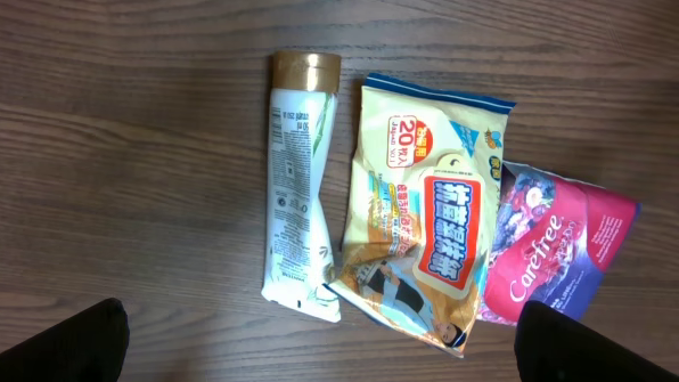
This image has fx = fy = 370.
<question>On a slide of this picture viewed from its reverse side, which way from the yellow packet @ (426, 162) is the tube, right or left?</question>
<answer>right</answer>
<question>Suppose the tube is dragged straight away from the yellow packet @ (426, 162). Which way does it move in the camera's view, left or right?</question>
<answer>left</answer>
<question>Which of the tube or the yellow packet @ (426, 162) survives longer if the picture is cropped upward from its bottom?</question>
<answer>the yellow packet</answer>
